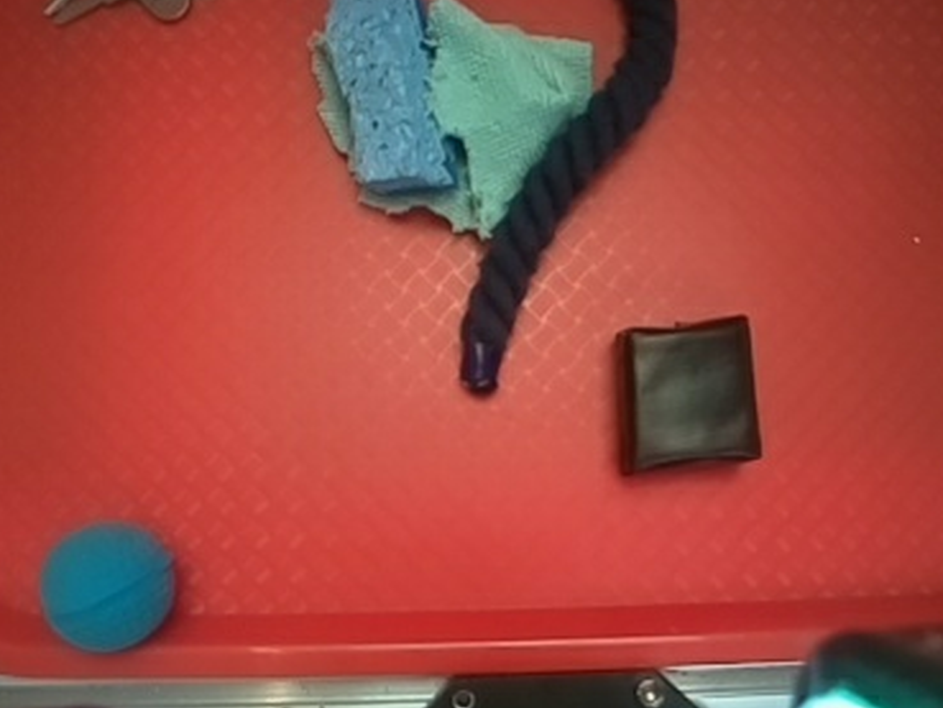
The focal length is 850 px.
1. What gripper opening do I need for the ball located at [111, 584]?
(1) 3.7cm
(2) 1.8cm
(1)
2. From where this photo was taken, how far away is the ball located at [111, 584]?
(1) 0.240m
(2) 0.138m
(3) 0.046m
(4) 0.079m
(1)
